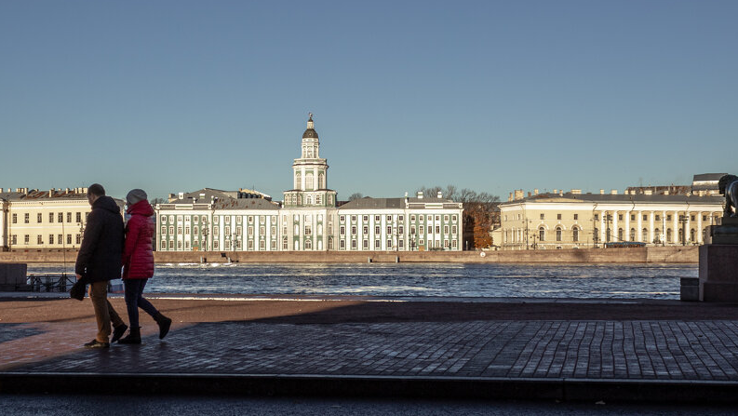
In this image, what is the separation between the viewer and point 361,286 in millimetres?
46402

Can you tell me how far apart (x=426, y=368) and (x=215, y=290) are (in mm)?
30897

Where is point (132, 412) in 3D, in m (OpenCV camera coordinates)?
(-1.72, 1.49, 7.00)

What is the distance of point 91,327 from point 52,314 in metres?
3.18

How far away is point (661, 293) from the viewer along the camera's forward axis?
34.9m

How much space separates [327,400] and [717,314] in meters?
9.47

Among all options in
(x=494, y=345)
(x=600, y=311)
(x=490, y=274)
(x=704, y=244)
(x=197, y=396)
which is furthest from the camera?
(x=490, y=274)

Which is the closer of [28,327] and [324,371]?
[324,371]

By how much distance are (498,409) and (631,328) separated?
5.29 metres

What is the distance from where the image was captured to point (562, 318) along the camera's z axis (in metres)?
14.0

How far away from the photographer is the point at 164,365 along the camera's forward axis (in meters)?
8.62

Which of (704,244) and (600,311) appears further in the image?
(704,244)

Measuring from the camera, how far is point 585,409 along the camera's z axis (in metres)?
7.23

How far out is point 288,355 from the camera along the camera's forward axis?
9417mm

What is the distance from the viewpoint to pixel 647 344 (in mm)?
10195

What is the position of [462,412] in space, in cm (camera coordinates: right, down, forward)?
(67, 147, 707)

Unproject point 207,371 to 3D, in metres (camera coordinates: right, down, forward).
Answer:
(-1.36, 1.38, 8.13)

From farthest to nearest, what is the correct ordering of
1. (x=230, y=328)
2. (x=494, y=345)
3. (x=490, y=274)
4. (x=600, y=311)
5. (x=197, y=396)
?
(x=490, y=274)
(x=600, y=311)
(x=230, y=328)
(x=494, y=345)
(x=197, y=396)

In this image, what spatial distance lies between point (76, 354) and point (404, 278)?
52271mm

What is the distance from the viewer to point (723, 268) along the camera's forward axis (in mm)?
19028

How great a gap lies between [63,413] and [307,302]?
470 inches

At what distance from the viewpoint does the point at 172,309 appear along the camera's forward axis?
17009 mm

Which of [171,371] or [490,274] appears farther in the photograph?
[490,274]
